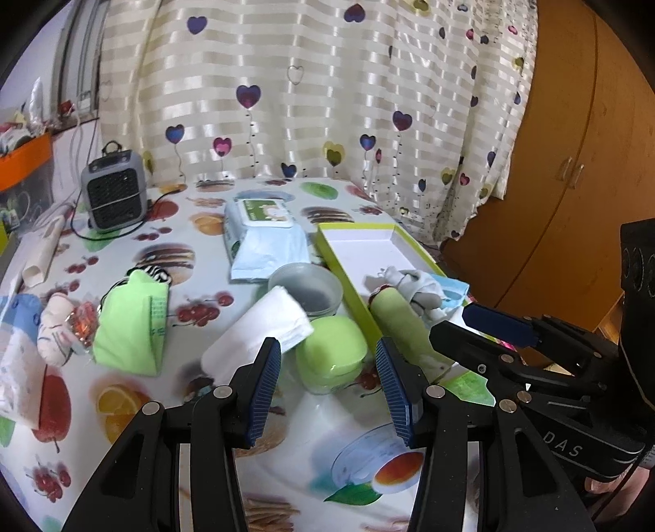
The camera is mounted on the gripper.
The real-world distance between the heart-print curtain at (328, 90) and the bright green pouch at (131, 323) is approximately 64 cm.
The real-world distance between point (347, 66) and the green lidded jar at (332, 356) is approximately 66 cm.
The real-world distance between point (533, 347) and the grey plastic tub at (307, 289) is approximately 20 cm.
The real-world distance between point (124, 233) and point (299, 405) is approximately 39 cm.
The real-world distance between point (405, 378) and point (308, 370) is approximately 12 cm.
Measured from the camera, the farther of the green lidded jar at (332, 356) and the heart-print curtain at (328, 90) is the heart-print curtain.
